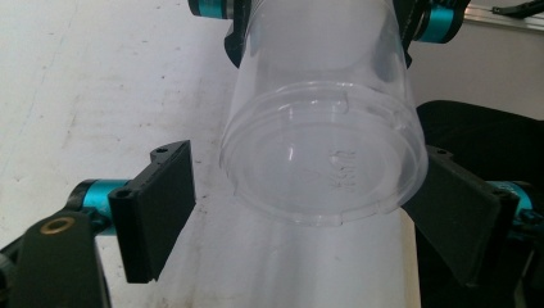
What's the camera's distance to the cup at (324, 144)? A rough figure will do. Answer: 3 inches
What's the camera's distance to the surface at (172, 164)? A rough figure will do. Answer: 4 inches
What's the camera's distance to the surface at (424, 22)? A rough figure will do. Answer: 4 inches
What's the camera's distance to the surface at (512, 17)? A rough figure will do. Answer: 37 inches
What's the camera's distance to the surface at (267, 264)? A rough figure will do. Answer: 7 inches
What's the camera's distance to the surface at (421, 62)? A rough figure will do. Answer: 36 inches
